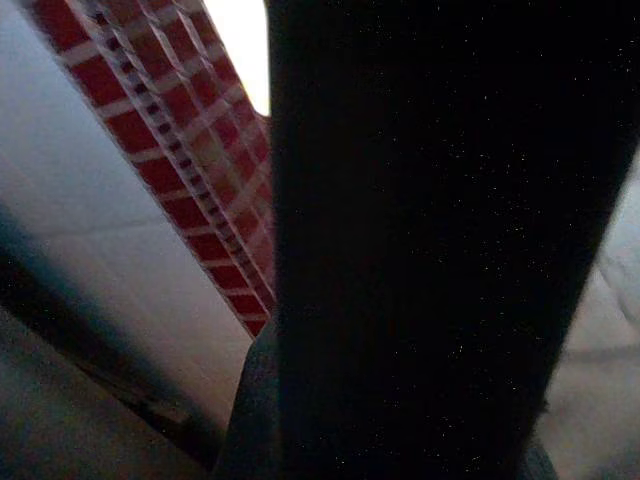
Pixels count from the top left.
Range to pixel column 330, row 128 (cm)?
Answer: About 6.4 centimeters.
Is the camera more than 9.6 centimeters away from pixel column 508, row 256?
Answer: no
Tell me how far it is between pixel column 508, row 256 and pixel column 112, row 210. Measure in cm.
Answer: 50.3 centimeters
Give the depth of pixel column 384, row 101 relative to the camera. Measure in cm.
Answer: It's 6.2 centimeters away.
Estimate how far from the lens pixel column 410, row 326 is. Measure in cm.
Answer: 6.7 centimeters.
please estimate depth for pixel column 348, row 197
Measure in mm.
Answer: I'd estimate 65 millimeters.
